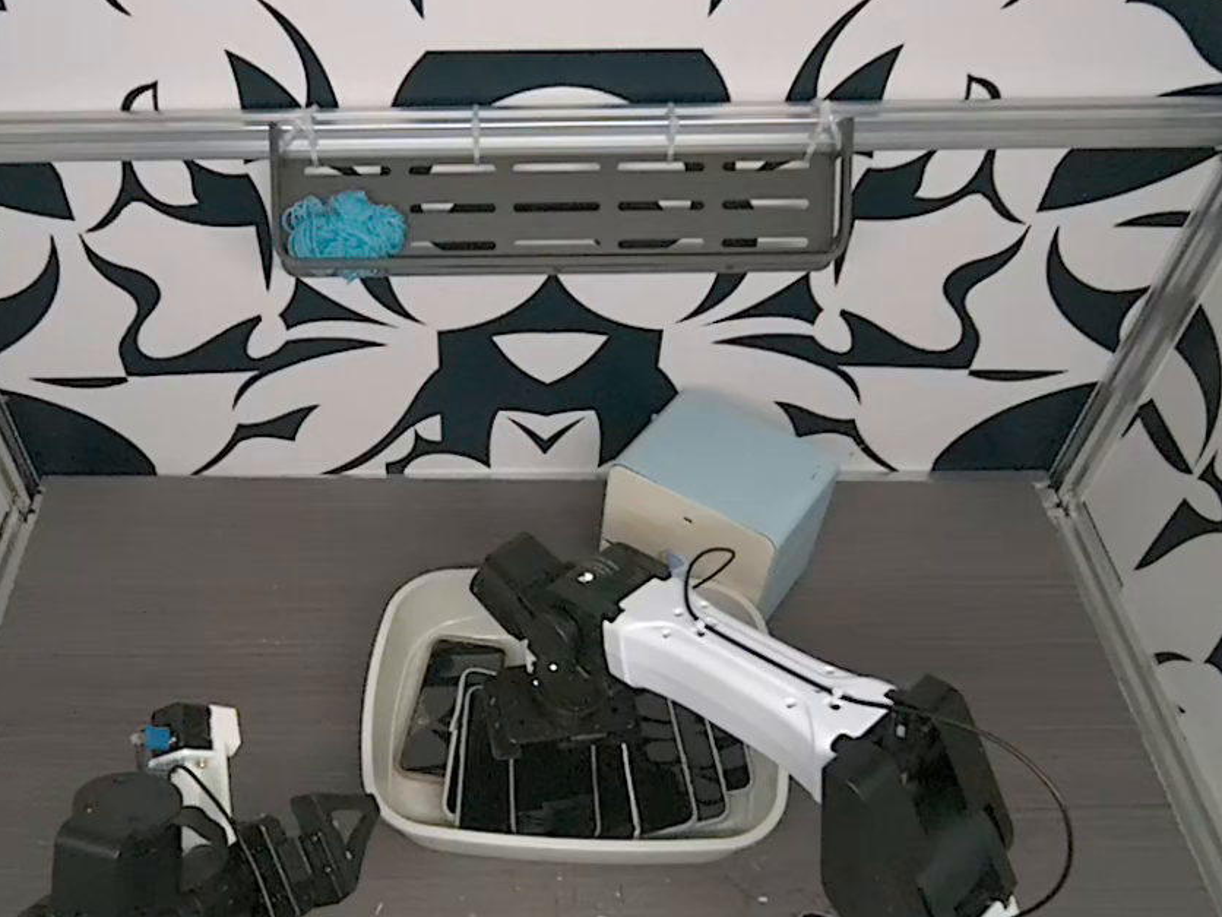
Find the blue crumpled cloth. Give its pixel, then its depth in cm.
(348, 233), 92.2 cm
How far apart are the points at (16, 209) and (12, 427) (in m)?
0.28
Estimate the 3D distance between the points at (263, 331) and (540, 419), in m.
0.31
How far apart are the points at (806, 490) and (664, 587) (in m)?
0.36
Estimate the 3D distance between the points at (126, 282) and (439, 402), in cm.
32.9
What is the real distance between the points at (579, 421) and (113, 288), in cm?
49.4
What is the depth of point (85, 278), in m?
1.06
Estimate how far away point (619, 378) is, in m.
1.16
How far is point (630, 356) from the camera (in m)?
1.14
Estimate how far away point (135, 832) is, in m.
0.56
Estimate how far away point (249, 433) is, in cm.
122.4
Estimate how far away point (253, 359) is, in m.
1.14
